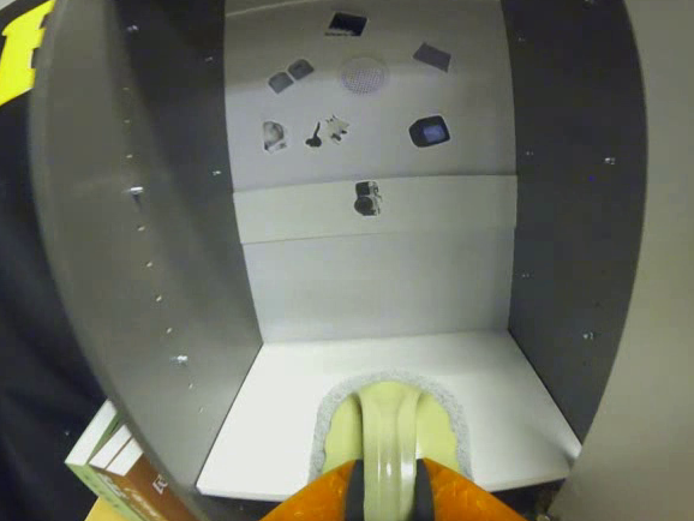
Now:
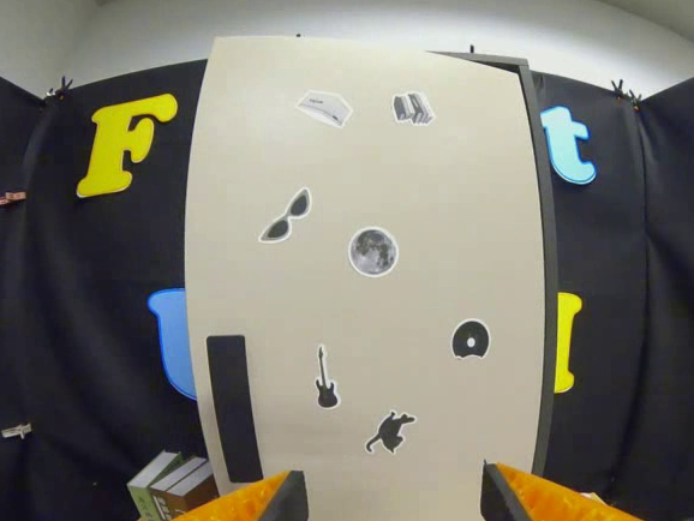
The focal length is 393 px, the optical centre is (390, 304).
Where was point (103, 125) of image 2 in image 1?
[13, 35]
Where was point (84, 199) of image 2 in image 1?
out of view
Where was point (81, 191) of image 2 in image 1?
out of view
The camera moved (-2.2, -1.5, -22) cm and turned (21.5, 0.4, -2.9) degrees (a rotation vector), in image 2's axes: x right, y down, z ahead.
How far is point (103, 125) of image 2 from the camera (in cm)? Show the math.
Same point in image 1: (13, 35)
Lens distortion: too large to triangulate
Depth by eye ≈ 68.0 cm
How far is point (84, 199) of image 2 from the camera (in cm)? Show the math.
Same point in image 1: out of view, so can't triangulate
Depth by eye ≈ 68.9 cm
